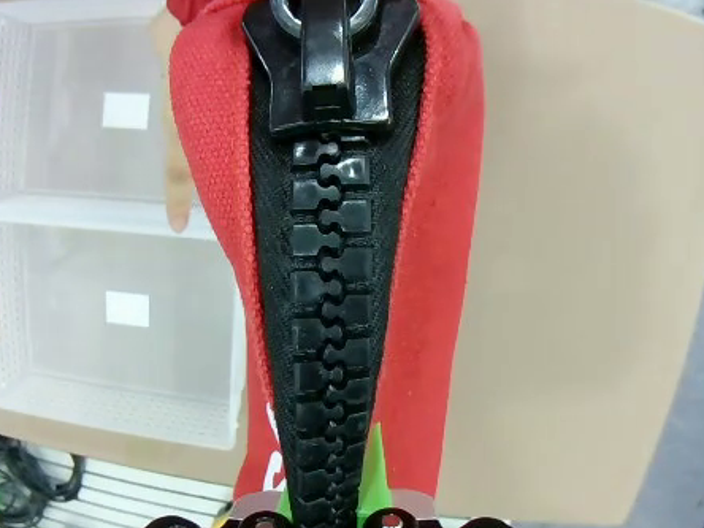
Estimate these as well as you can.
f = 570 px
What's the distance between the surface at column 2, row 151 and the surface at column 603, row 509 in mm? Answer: 797 millimetres
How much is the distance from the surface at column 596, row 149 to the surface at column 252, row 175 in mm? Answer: 521 millimetres
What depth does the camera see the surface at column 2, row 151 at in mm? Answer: 515 millimetres
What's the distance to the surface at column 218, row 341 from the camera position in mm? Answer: 586 millimetres
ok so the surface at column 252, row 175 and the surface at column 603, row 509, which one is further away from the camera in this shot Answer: the surface at column 603, row 509
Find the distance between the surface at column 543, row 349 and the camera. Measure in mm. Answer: 575 millimetres
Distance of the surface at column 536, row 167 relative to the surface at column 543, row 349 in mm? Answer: 188 millimetres
